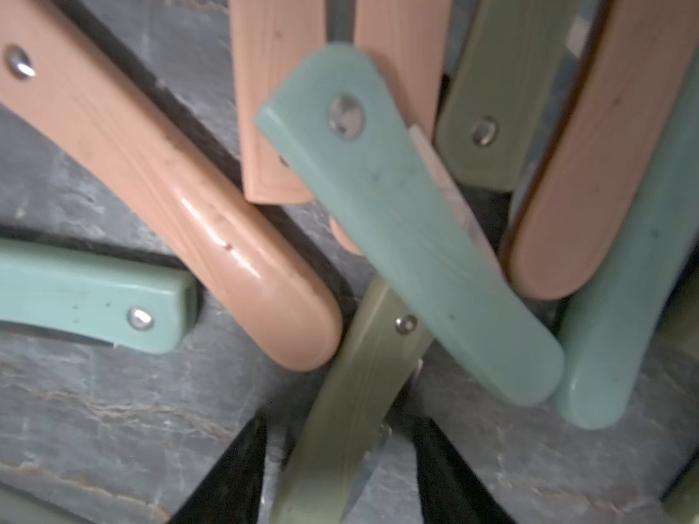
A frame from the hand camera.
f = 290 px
Question: What's the camera's distance to pixel x=62, y=239?
Answer: About 7.6 cm from the camera.

Question: Give the depth of the olive-green knife seen at x=350, y=408 relative to the camera.
Answer: Approximately 8.0 cm.

Question: How far away does pixel x=639, y=94 sit from the point where this was shot?
Answer: 6.5 cm or so.

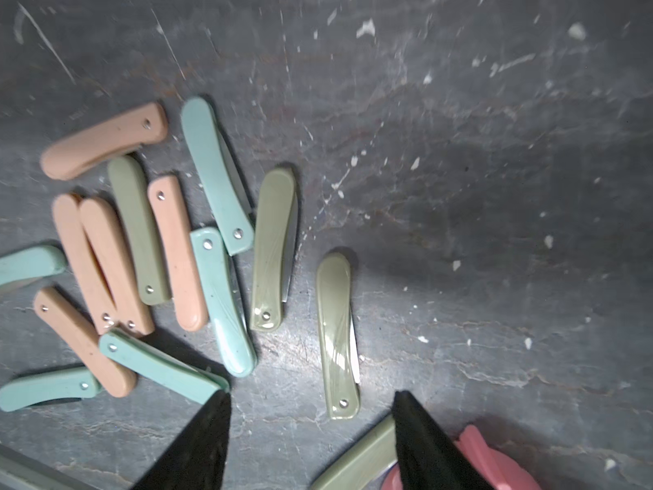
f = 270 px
Question: What's the camera's distance to the lone olive-handled knife seen at x=335, y=336?
Answer: About 18.2 cm from the camera.

Question: Give the depth of pixel x=633, y=291 relative to the camera.
Answer: Approximately 16.2 cm.

Question: How far away does pixel x=605, y=159 sit from the point where this was shot?
Answer: 15.9 cm or so.

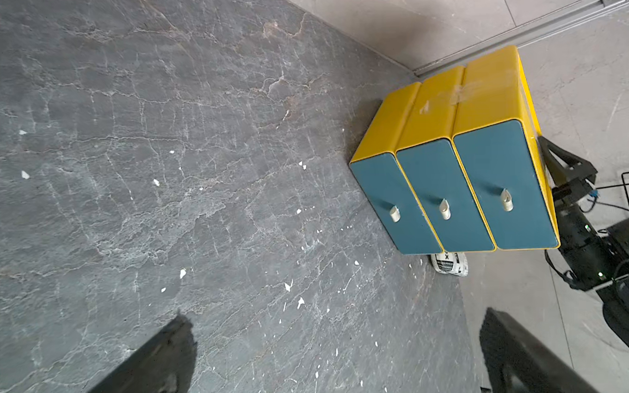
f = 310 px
Question: What's the camera's distance to pixel x=578, y=3?
Answer: About 52.4 cm from the camera.

Question: Give the depth of the drawer seen at x=474, y=111 relative to the camera.
Answer: Approximately 34.6 cm.

Question: How far away does pixel x=302, y=300 sit from the point where this was shot?
Answer: 34.6 cm or so.

